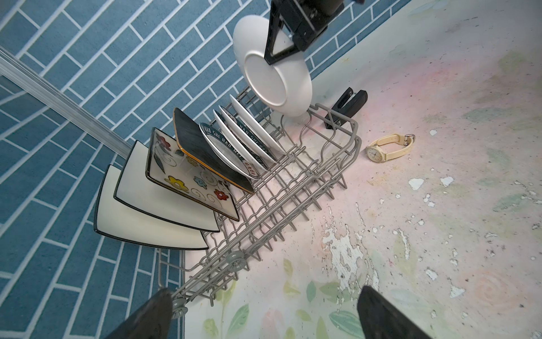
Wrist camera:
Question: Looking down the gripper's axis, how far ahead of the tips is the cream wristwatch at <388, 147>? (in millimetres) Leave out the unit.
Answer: 272

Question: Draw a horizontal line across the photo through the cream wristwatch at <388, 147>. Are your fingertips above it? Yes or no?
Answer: no

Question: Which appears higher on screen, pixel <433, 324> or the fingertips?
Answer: the fingertips

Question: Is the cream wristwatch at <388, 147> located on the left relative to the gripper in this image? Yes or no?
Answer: no

